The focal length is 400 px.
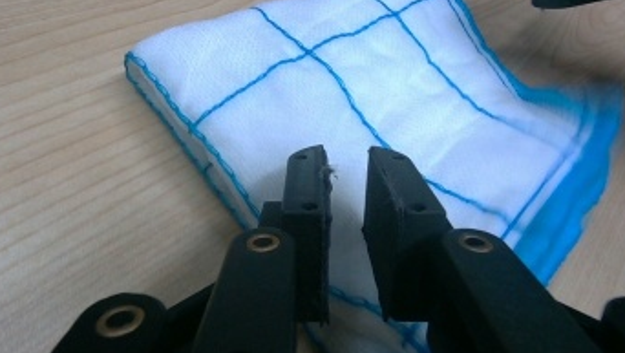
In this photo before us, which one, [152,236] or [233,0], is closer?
[152,236]

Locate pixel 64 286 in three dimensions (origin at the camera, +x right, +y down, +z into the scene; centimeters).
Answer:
(-6.0, 2.7, 9.5)

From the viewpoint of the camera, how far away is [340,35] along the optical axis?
13.1 centimetres

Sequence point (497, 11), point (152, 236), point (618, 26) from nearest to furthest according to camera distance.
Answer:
point (152, 236), point (497, 11), point (618, 26)

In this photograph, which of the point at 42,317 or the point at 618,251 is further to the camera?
the point at 618,251

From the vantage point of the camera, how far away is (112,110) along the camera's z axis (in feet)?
0.41

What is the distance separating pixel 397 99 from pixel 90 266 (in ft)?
0.33

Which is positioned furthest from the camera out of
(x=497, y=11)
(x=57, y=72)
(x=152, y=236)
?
(x=497, y=11)

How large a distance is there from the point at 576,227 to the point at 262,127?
5.06 inches

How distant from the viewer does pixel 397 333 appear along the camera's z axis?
0.285 feet

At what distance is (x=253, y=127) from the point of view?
101 millimetres

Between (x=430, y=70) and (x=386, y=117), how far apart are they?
0.04 metres

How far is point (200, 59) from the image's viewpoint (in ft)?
0.34

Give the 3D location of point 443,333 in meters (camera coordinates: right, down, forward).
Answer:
(0.021, 0.025, 0.063)

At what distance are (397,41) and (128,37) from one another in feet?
0.33

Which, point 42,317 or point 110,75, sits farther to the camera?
point 110,75

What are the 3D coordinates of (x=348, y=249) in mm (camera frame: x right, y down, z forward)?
(9, 18, 96)

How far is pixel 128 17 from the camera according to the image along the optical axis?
5.91 inches

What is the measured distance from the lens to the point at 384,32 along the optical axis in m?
0.14

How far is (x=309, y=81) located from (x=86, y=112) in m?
0.07

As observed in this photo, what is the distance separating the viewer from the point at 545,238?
5.55 inches

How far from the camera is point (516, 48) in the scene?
0.712 feet

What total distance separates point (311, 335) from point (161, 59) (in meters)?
0.08
